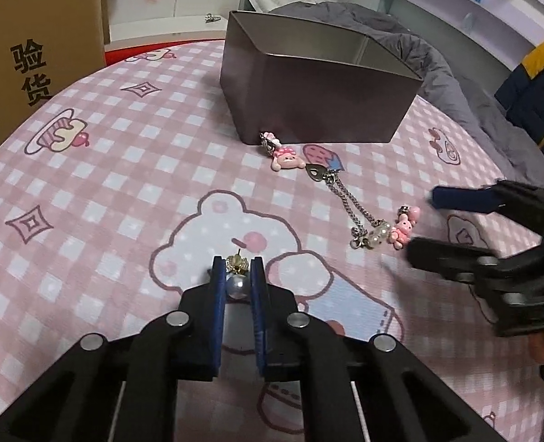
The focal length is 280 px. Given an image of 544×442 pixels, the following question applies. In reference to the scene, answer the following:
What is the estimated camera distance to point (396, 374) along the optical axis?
0.060 m

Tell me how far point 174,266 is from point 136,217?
3.5 cm

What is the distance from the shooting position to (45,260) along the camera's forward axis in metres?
0.106

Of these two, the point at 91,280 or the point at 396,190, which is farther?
the point at 396,190

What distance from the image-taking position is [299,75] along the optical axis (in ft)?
0.489

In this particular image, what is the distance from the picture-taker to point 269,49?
21.7 centimetres

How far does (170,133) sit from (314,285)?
0.439 ft

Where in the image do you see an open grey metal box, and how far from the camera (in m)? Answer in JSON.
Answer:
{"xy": [308, 97], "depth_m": 0.165}

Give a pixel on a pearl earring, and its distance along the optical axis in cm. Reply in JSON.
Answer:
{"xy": [239, 284], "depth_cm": 12.6}

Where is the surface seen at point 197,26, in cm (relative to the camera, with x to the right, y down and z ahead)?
(-33.5, -92.5, 107.3)

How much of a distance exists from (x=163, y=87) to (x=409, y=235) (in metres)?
0.221

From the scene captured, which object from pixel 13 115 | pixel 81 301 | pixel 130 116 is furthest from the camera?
pixel 13 115

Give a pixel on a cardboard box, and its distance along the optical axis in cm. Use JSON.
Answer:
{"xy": [32, 52], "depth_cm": 45.0}

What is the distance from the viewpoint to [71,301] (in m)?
0.101

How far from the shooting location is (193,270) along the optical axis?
128 mm

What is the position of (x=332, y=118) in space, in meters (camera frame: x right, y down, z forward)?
(0.045, -0.072, 0.188)

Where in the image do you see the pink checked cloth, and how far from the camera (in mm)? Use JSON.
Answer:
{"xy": [109, 188], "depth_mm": 140}

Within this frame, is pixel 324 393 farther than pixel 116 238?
No

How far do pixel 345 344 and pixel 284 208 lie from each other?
0.097 meters

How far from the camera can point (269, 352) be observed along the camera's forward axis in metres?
0.074

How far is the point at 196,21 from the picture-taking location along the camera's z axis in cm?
111.8
